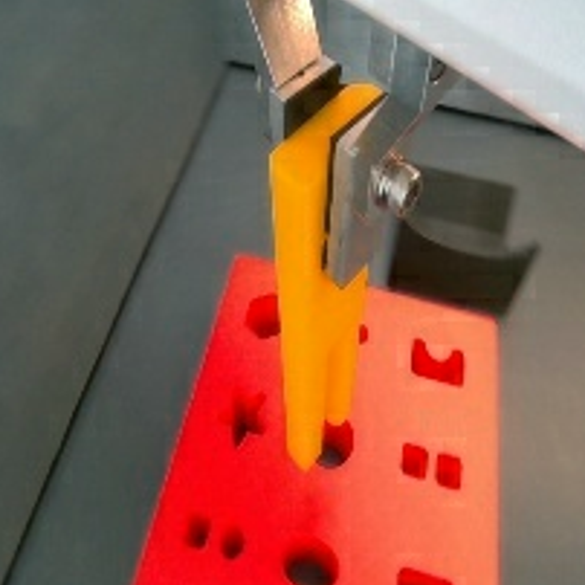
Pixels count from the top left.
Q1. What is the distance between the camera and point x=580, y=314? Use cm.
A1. Somewhere near 44.1 centimetres.

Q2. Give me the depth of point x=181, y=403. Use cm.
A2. That's 39.7 centimetres.

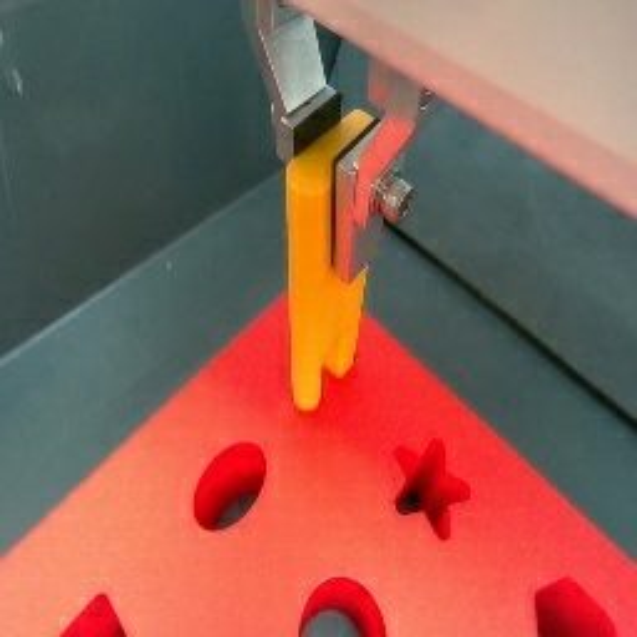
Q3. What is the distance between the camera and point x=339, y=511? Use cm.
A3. Somewhere near 17.8 centimetres.

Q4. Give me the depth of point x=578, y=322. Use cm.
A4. That's 27.3 centimetres.

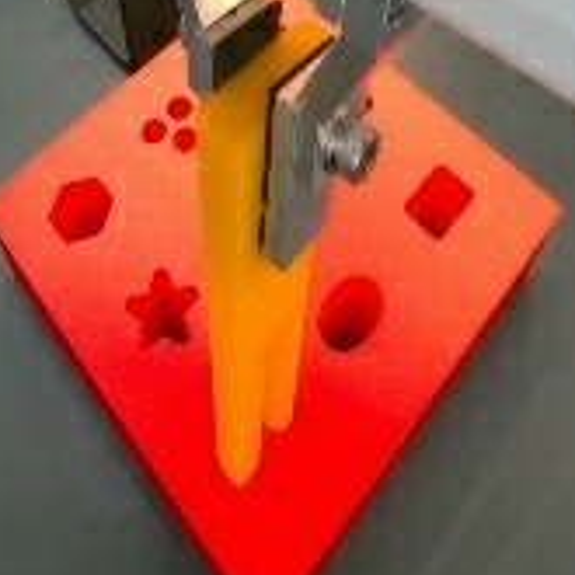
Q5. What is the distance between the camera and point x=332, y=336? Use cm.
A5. Somewhere near 30.8 centimetres.

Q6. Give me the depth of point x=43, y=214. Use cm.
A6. That's 29.0 centimetres.

